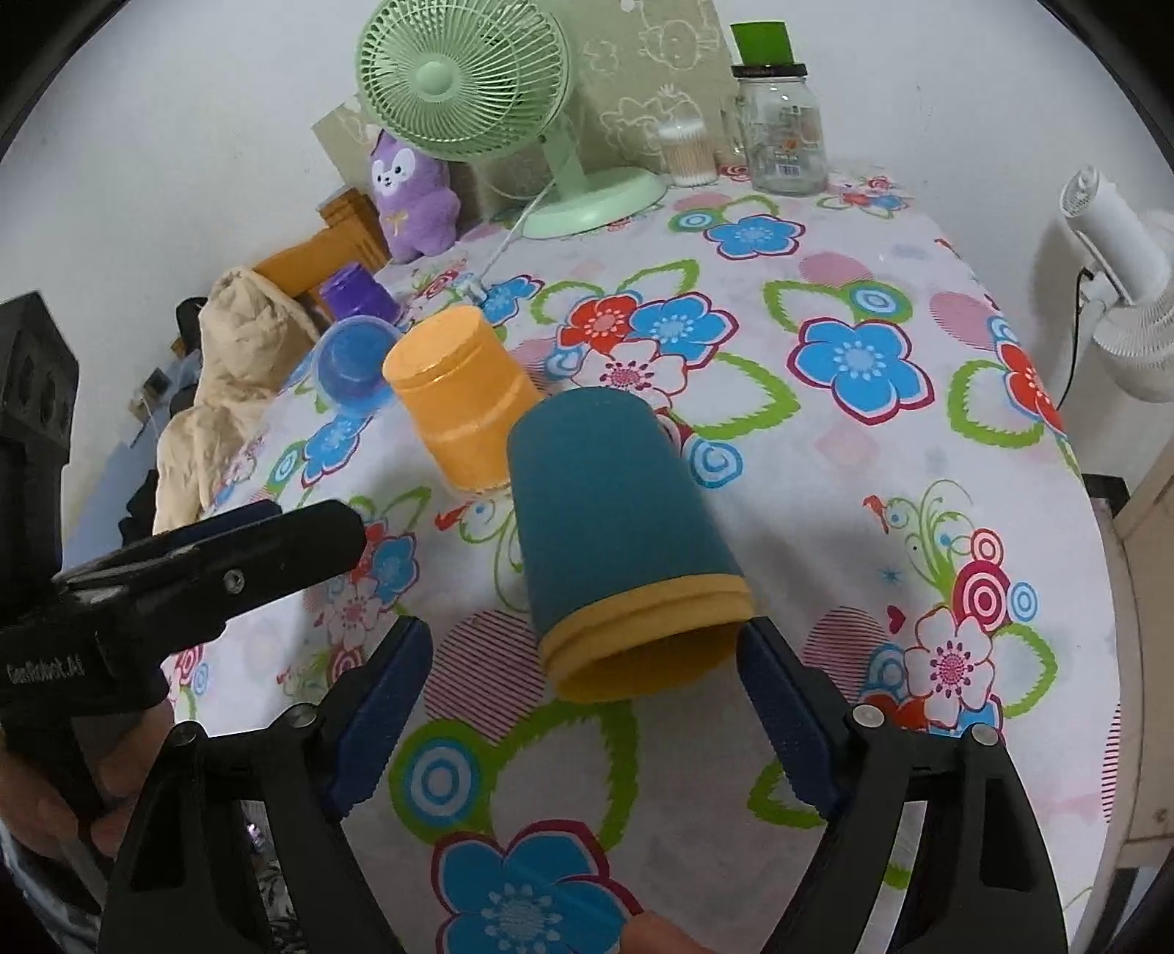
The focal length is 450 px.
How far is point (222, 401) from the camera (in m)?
0.639
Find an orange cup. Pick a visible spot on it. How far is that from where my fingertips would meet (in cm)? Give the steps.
Where the fingertips would meet: pixel (587, 626), depth ≈ 12.9 cm
Orange cup: pixel (462, 389), depth ≈ 18.2 cm
Forward = object depth − fingertip depth = 18.2 − 12.9 = 5.3 cm
Right of the fingertips ≈ -5.2 cm
Down from the fingertips ≈ -8.4 cm
Straight-line distance = √(forward² + right² + down²) = √(5.3² + (-5.2)² + (-8.4)²) = 11.2 cm
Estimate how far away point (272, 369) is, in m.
0.664
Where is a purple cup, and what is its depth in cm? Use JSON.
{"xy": [352, 289], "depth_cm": 36.7}
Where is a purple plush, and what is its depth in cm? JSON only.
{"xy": [417, 207], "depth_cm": 46.8}
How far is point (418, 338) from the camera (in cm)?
19.0
